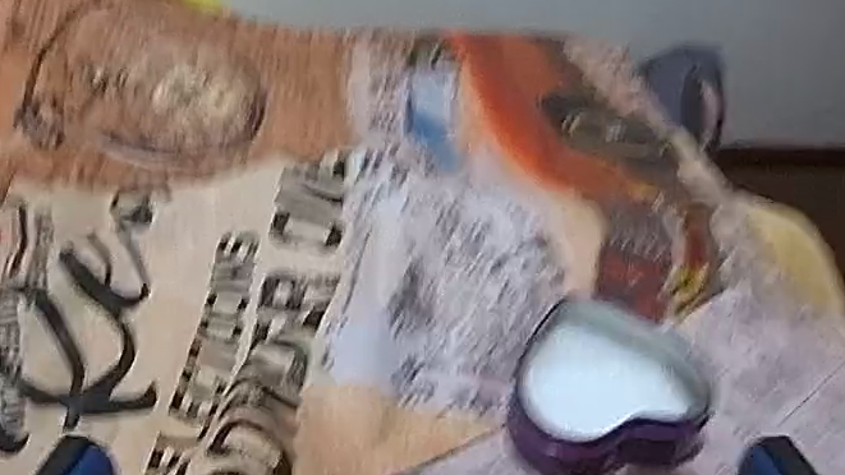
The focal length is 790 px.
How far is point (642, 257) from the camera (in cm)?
50.2
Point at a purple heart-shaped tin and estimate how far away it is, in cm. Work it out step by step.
Position in the image: (609, 392)
Edge pixels: (515, 368), (700, 437)
Size in pixels = √((700 - 515)² + (437 - 368)²) = 197 px
Actual size ≈ 9.7 cm
Depth = focal length × actual size / size in pixels = 790 × 9.7 / 197 = 38.9 cm
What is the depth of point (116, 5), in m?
0.664
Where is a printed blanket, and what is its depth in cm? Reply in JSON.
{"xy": [223, 300], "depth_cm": 41.0}
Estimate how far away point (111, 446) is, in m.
0.300
